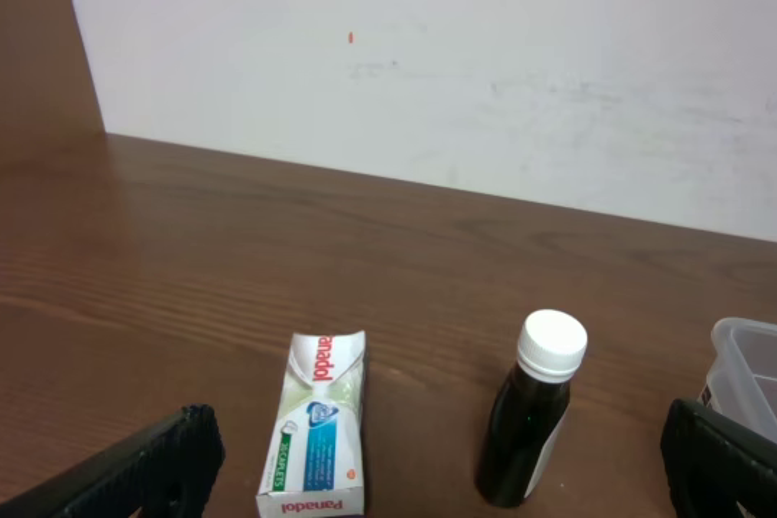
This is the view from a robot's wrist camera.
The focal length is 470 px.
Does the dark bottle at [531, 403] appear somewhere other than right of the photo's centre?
No
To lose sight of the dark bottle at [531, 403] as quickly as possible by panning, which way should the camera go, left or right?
Left
